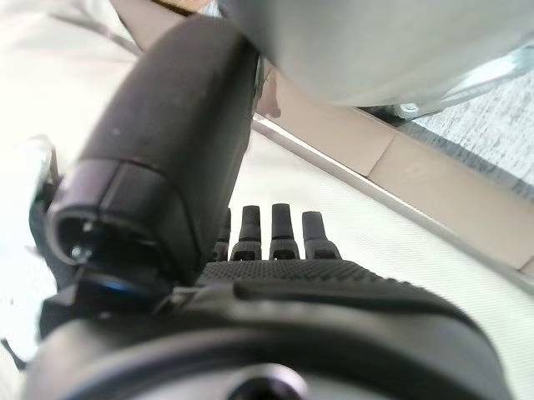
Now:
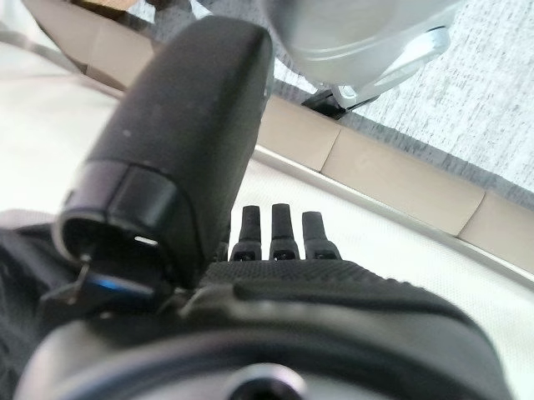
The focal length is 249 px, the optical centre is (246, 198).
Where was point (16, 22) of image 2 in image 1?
[100, 14]
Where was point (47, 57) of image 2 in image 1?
[123, 46]
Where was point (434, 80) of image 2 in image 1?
[511, 95]
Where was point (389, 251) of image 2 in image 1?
[433, 268]
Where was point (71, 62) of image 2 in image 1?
[141, 51]
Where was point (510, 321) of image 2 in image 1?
out of view
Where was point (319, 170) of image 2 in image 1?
[366, 175]
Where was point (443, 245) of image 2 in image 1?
[500, 273]
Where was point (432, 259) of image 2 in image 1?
[484, 286]
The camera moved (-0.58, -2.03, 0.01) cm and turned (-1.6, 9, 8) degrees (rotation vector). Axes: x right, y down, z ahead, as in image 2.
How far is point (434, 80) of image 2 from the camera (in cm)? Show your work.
Same point in image 1: (511, 95)
Lens distortion: small
Without the rotation = (511, 95) rotated by (1.6, -9, -8) degrees = (427, 72)
Parallax in y = 72 - 80 = -8 px, too small to triangulate
Depth: about 49.2 cm
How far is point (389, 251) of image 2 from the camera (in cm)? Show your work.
Same point in image 1: (433, 268)
Lens distortion: small
Without the rotation = (433, 268) rotated by (1.6, -9, -8) degrees = (383, 233)
Parallax in y = 233 - 251 = -18 px
Pixels from centre = 233 - 198 = 35 px
Depth = (focal length * move down - pixels from centre * move ahead) / parallax = (249 * (-2.03) - 35 * 0.01) / (-18) = (-505.47 - 0.35) / (-18) = -505.82 / (-18) = 28.1 cm
